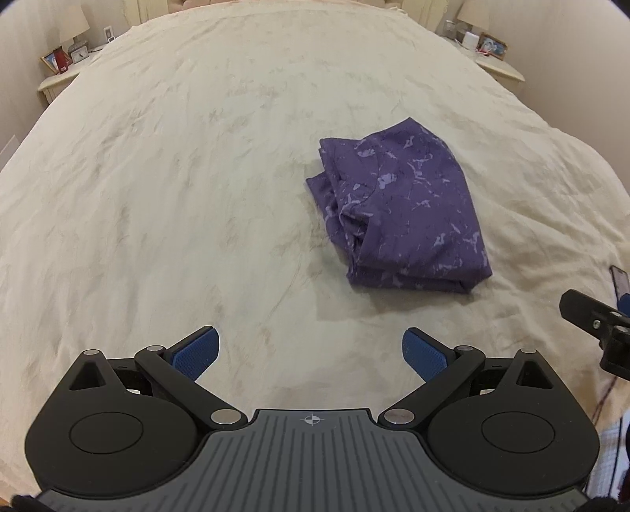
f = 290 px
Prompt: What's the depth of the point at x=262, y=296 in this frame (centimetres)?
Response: Close to 33.5 centimetres.

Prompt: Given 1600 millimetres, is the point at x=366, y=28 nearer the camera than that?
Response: Yep

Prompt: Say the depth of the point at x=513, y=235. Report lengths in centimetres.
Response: It's about 39.2 centimetres away.

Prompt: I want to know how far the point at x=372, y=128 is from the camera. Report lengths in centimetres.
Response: Approximately 50.6 centimetres.

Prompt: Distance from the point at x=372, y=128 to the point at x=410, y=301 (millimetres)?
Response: Roughly 346 millimetres.

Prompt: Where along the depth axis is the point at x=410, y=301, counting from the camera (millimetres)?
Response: 344 millimetres, roughly.

